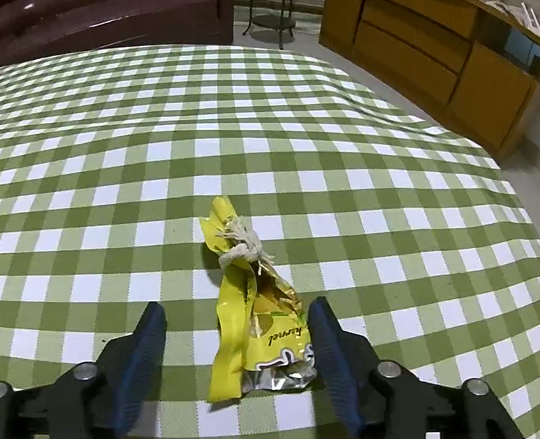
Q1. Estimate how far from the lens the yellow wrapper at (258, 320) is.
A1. 11.3cm.

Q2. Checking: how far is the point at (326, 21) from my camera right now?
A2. 169.1cm.

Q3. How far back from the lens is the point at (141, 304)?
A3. 12.8cm.

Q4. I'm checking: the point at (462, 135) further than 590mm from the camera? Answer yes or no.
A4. Yes.

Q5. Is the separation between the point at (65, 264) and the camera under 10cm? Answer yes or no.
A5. No.

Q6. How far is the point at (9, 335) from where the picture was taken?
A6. 10.6cm.

